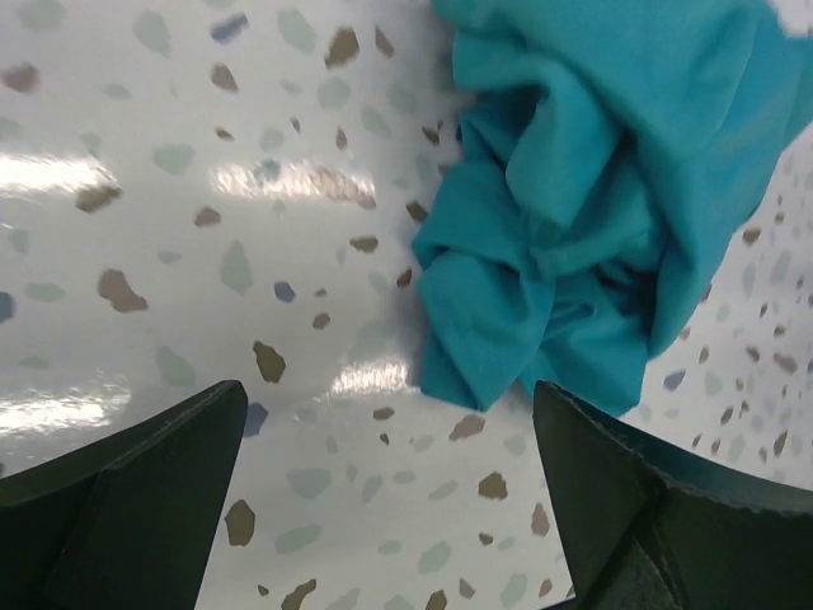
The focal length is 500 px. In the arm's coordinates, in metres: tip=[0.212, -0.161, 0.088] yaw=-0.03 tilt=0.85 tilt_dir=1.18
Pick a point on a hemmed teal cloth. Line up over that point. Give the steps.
Hemmed teal cloth: pixel (628, 132)
Going straight down, the gripper lands at: (327, 352)
Gap right in the picture ~ 0.086 m
Gap up in the picture ~ 0.085 m
Picture right, in the arm's axes = (cos(yaw), sin(yaw)) = (cos(-0.03), sin(-0.03)) = (1.000, -0.030)
Picture up, in the arm's axes = (-sin(yaw), cos(yaw)) = (0.030, 1.000)
Move = gap right * picture right + gap up * picture up = 0.086 * (1.000, -0.030) + 0.085 * (0.030, 1.000) = (0.089, 0.082) m
Goal = tip + move = (0.212, -0.161) + (0.089, 0.082) = (0.301, -0.079) m
Distance to move = sqrt(0.089**2 + 0.082**2) = 0.121 m
Lined up to begin with (within 0.02 m)? 0.121 >= 0.02, so no
